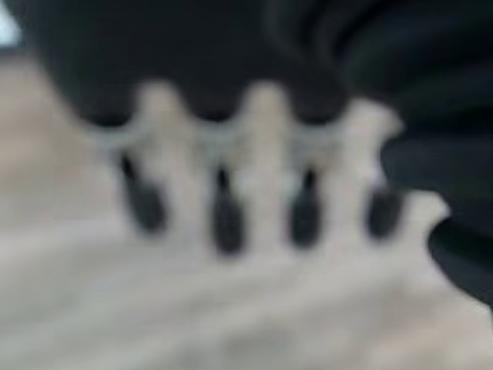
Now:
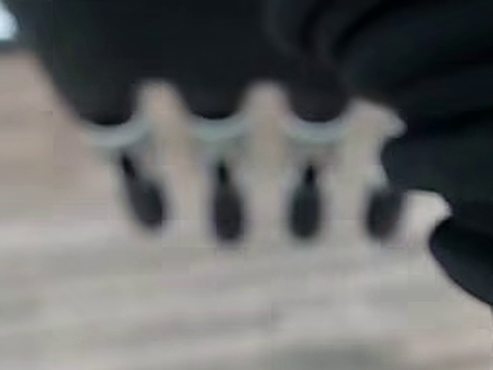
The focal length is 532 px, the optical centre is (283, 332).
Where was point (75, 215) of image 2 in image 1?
[89, 209]
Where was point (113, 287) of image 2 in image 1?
[141, 271]
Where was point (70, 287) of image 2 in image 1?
[101, 277]
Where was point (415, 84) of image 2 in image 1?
on the gripper
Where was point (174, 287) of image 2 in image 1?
[198, 262]
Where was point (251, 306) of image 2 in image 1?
[271, 268]
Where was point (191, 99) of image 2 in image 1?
on the gripper
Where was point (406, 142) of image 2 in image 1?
on the gripper
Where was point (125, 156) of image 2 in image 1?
on the gripper
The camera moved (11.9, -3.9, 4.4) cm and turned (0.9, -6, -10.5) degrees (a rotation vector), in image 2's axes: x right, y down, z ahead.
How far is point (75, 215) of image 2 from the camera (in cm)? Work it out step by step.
Same point in image 1: (89, 209)
Lens distortion: small
Corrected for the turn = (89, 209) rotated by (-0.9, 6, 10.5) degrees = (174, 194)
Parallax in x = 174 - 75 = 99 px
Pixels from centre = 174 - 283 = -109 px
Depth = (focal length * move right - pixels from centre * move ahead) / parallax = (532 * 11.9 - (-109) * 4.4) / 99 = (6330.8 - (-479.6)) / 99 = 6810.4 / 99 = 68.8 cm
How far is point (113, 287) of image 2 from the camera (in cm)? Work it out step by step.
Same point in image 1: (141, 271)
Lens distortion: small
Corrected for the turn = (141, 271) rotated by (-0.9, 6, 10.5) degrees = (211, 261)
Parallax in x = 211 - 113 = 98 px
Pixels from centre = 211 - 283 = -72 px
Depth = (focal length * move right - pixels from centre * move ahead) / parallax = (532 * 11.9 - (-72) * 4.4) / 98 = (6330.8 - (-316.8)) / 98 = 6647.6 / 98 = 67.8 cm
